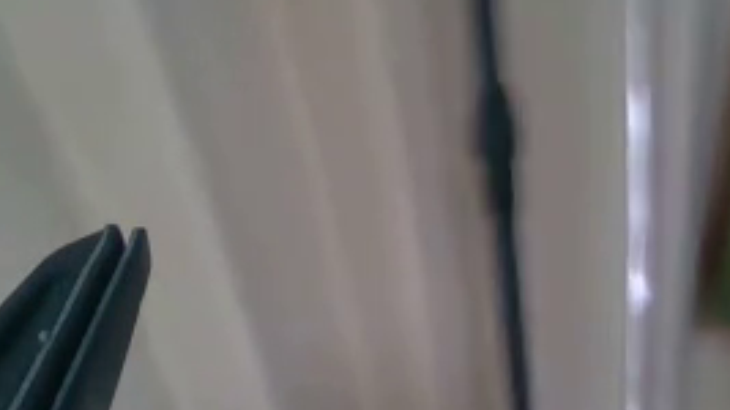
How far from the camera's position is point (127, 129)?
2.570 feet

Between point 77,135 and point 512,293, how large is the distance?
1.317ft

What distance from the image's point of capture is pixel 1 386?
9.9cm

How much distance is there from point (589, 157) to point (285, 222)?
0.29 metres

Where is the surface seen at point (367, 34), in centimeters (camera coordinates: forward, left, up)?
(75.0, -0.1, 13.8)

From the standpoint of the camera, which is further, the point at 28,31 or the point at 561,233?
the point at 561,233

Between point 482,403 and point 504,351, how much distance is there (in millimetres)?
351

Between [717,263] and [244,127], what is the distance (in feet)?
1.69

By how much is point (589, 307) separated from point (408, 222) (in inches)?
9.48

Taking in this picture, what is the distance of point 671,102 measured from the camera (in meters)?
0.79

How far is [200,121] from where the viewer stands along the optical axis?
771mm

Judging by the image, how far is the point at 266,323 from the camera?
923mm

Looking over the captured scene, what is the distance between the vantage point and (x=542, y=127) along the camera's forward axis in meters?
0.84

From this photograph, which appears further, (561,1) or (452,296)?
(452,296)

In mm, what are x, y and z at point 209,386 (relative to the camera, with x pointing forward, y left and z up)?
(985, 174, -201)

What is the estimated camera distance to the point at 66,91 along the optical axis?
776 millimetres

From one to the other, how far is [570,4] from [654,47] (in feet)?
0.27

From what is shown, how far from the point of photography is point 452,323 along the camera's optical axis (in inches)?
38.22

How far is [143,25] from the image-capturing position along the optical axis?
2.320 feet

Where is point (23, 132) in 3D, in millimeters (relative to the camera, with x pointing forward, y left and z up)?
(797, 296, 61)

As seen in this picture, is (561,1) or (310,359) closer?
(561,1)
